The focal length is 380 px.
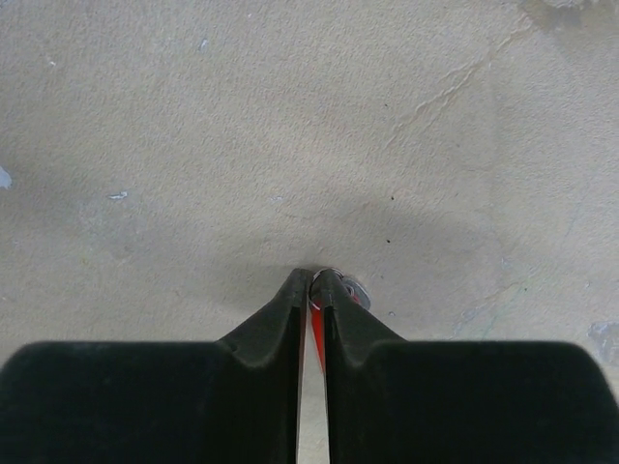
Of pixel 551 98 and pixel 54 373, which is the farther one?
pixel 551 98

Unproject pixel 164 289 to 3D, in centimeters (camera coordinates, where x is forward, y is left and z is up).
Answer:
(14.8, 5.9, -2.1)

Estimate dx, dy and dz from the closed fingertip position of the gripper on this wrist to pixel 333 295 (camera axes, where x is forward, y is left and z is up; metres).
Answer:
(-0.037, -0.006, -0.001)

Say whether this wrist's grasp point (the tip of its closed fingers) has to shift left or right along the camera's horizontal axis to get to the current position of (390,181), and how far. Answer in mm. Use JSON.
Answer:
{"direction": "right", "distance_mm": 29}

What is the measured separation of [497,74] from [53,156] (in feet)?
0.510

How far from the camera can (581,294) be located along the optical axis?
174 millimetres

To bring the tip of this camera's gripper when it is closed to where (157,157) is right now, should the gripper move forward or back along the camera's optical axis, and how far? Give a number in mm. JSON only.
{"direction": "back", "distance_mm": 20}

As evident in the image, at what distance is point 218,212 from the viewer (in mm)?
139

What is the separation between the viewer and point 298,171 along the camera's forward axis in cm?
13.7

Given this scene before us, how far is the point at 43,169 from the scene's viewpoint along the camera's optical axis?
127mm

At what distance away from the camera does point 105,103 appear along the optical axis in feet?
0.399

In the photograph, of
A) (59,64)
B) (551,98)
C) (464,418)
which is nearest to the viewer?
(464,418)

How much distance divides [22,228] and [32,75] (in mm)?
52

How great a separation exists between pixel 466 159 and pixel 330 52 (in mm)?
64

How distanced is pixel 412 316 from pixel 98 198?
0.133 m

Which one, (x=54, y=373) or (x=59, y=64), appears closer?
(x=54, y=373)

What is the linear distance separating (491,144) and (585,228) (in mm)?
62

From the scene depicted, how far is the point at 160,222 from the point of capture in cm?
13.8

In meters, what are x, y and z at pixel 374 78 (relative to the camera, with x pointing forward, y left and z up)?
(0.129, -0.020, 0.054)

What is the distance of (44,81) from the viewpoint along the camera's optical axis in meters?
0.117

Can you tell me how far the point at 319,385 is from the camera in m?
0.175

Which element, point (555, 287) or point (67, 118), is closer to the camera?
point (67, 118)

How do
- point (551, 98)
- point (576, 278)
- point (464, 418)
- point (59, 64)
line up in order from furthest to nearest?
1. point (576, 278)
2. point (551, 98)
3. point (59, 64)
4. point (464, 418)

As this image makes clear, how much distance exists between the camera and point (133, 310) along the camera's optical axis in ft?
0.491

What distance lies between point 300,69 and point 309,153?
0.091 feet

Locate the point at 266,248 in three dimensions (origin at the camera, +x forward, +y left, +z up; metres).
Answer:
(0.147, 0.019, -0.005)

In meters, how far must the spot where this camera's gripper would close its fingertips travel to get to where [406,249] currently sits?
0.040
